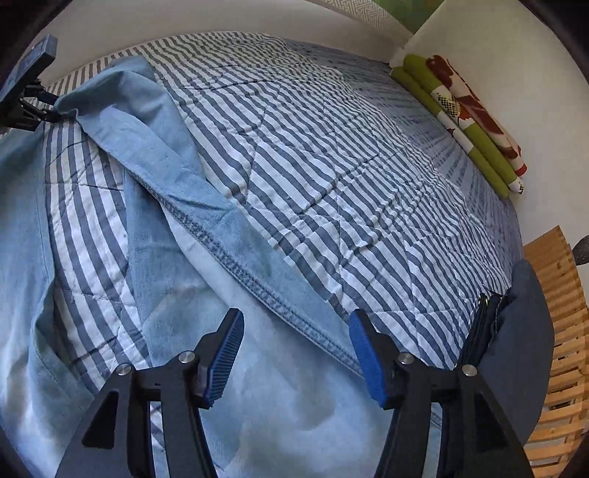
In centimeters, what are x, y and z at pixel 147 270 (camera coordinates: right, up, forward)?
(-11.2, -1.1, 14.5)

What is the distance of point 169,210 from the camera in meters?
0.160

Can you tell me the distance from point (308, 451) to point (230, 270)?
0.174m

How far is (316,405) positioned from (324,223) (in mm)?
185

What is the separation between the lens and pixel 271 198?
0.773ft

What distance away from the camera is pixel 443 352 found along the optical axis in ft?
0.791

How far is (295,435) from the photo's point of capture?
152 mm

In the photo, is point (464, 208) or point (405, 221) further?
point (464, 208)

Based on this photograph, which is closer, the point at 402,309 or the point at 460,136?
the point at 402,309

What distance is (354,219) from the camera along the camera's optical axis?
266mm

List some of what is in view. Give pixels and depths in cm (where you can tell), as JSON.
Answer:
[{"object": "blue-and-white striped quilt", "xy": [331, 154], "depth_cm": 30.5}, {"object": "dark folded garment", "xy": [523, 330]}]

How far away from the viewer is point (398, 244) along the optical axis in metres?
0.280

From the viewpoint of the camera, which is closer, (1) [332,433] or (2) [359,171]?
(1) [332,433]

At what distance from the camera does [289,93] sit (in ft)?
1.138

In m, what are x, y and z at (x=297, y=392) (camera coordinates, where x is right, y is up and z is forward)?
(0.001, -0.116, 0.169)

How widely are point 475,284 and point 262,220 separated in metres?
0.396

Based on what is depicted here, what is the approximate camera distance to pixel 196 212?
157mm

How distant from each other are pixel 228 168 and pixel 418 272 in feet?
0.879
